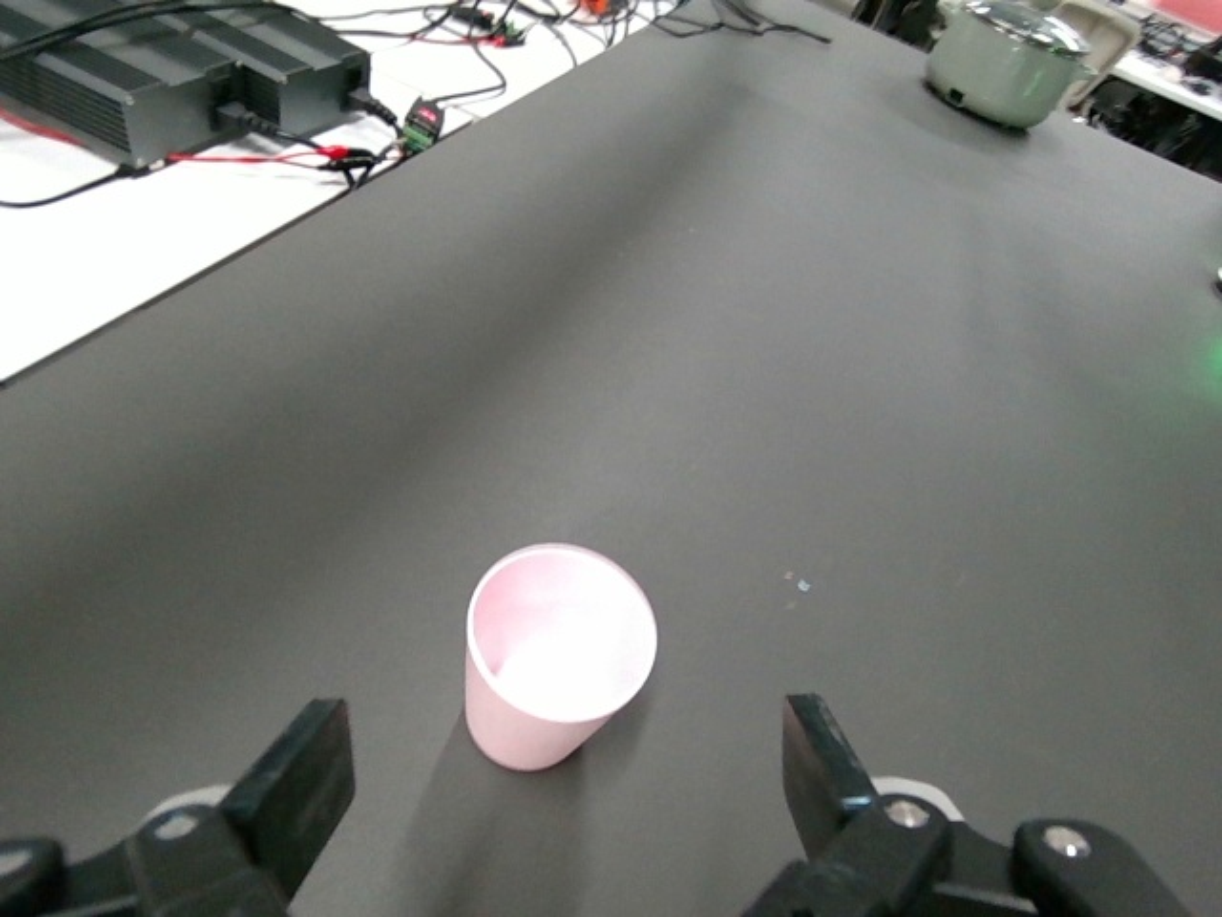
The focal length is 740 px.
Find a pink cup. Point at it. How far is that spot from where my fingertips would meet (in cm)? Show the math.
Where the fingertips would meet: at (571, 746), depth ~ 16.4 cm
Pink cup: at (562, 631), depth ~ 34.4 cm
Ahead = object depth - fingertip depth = 34.4 - 16.4 = 18.0 cm
Right of the fingertips ~ -1.5 cm
Down from the fingertips ~ 1.4 cm
Total distance = sqrt(ahead**2 + right**2 + down**2) = sqrt(18.0**2 + (-1.5)**2 + 1.4**2) = 18.1 cm
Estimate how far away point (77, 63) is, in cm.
51.6
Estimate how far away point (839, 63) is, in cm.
128.5
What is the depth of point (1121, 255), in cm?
104.0
